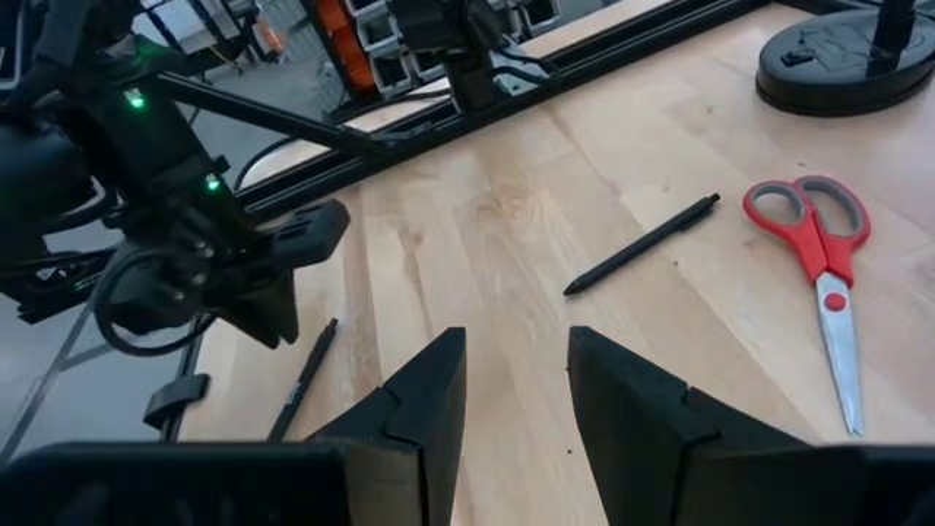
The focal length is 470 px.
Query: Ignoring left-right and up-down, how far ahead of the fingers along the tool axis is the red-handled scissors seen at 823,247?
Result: ~194 mm
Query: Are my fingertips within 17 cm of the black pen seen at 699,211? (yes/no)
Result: no
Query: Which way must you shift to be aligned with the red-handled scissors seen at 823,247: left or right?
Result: right
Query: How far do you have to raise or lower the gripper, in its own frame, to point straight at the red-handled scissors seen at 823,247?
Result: 40 mm down
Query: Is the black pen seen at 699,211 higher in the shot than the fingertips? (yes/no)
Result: yes
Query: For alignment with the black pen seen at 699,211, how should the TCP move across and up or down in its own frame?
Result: 166 mm right / 32 mm down
